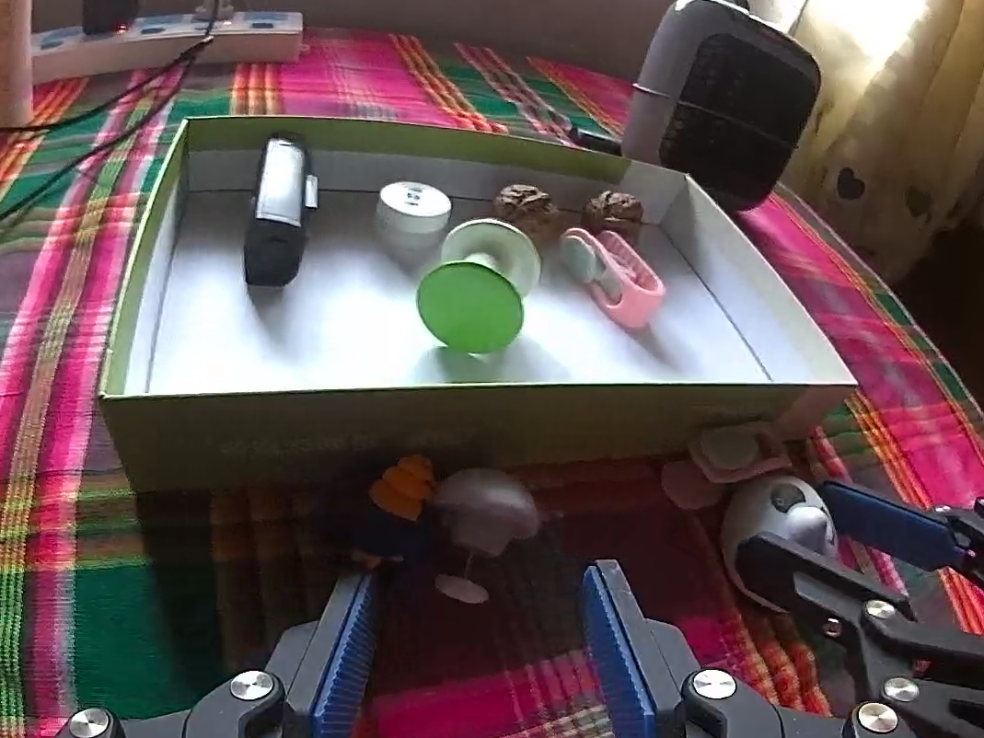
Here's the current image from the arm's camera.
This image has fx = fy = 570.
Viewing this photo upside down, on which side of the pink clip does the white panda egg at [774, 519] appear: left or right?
Left
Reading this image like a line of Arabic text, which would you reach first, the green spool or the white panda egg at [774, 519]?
The white panda egg
